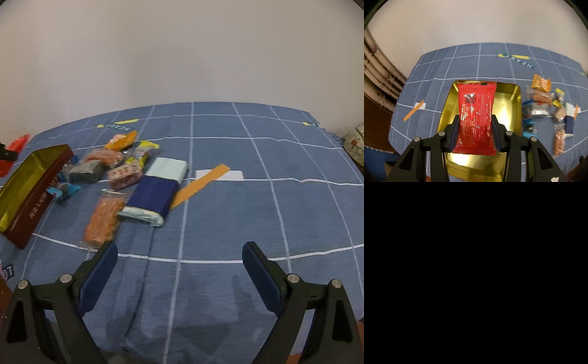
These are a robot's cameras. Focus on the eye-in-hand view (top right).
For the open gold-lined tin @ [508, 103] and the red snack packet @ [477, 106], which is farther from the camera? the open gold-lined tin
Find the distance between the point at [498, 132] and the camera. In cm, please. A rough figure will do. 8cm
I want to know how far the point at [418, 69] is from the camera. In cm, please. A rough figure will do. 39cm
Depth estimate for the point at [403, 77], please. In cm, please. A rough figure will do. 71cm
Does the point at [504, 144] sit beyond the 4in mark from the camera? no
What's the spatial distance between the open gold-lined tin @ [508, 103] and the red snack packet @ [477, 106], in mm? 138mm
